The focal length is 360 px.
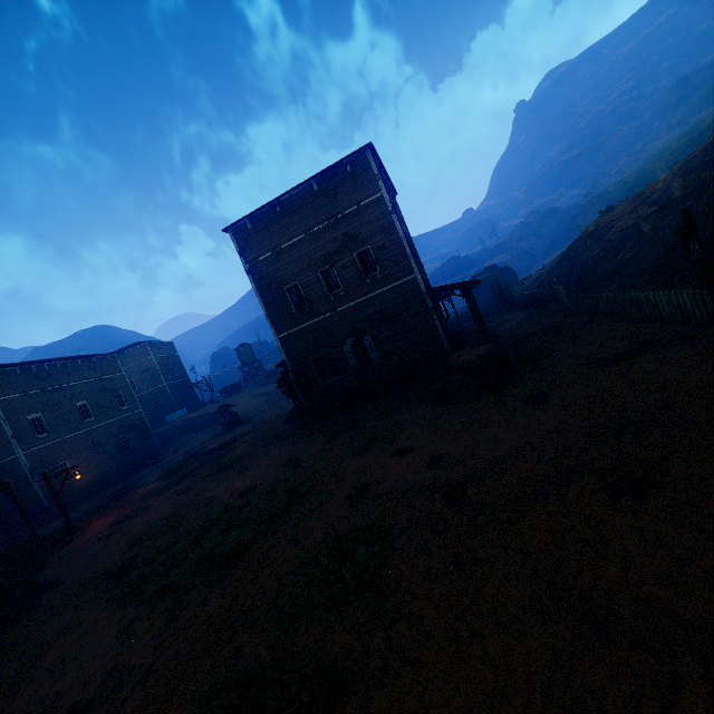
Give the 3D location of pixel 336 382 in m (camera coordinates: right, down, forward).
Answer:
(-1.06, 1.29, 18.38)

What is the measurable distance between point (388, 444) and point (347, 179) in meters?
12.3

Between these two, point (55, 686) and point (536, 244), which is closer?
point (55, 686)

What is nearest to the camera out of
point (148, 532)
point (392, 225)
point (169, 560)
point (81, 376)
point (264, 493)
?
point (169, 560)

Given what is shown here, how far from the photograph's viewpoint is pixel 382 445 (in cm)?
1123

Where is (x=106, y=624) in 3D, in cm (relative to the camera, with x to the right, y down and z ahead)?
(-549, 585, 782)

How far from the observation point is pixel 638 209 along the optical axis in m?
24.8

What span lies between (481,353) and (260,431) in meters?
17.0

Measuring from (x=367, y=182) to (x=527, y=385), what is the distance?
11376mm

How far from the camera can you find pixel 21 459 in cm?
2408

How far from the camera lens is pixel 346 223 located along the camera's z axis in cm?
1691

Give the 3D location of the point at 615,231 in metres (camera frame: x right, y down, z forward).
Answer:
(18.09, -8.79, 25.00)

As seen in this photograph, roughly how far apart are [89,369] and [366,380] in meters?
28.2

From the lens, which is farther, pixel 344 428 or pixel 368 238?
pixel 368 238

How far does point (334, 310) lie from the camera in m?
17.8

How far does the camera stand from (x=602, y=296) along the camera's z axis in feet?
46.4

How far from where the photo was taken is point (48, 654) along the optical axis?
24.9 feet

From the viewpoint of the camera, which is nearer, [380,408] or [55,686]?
[55,686]

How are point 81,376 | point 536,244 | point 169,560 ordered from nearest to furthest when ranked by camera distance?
point 169,560 < point 81,376 < point 536,244

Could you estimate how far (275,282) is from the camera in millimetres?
18281

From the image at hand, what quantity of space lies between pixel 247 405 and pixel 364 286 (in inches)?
1189

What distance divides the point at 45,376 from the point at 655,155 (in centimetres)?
9813

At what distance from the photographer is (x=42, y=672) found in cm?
699
